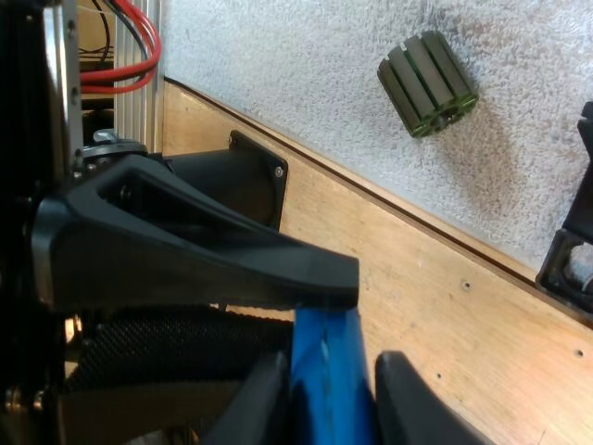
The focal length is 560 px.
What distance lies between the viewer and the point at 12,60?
0.128 m

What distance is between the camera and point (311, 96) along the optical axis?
40.5cm

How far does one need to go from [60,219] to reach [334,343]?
65 mm

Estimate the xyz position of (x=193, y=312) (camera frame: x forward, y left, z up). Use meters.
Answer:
(0.164, 0.032, -0.024)

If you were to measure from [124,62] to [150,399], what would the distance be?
52.1 cm

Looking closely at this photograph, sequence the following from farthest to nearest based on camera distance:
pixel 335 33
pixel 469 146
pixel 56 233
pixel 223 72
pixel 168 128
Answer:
pixel 168 128 → pixel 223 72 → pixel 335 33 → pixel 469 146 → pixel 56 233

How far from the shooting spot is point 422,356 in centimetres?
37.2

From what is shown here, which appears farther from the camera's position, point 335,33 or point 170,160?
point 170,160

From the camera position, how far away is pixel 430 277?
35.4 centimetres

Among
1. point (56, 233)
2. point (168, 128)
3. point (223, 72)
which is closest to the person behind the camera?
point (56, 233)

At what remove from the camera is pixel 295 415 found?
10.8 centimetres

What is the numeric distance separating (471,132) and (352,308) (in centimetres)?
20.3

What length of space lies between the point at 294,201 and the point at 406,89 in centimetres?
16.9

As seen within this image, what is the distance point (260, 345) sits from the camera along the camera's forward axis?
15.5cm

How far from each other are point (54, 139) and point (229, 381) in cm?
7.3

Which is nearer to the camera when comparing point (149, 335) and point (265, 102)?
point (149, 335)

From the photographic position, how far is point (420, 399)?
0.084 m

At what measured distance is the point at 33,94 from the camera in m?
0.132

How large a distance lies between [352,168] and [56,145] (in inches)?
10.56

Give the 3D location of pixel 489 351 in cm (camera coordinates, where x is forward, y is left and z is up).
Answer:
(33.0, -10.8, -7.0)

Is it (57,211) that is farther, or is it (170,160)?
(170,160)

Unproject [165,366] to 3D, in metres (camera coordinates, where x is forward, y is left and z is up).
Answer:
(0.146, 0.036, -0.035)

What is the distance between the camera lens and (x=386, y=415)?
0.090 meters
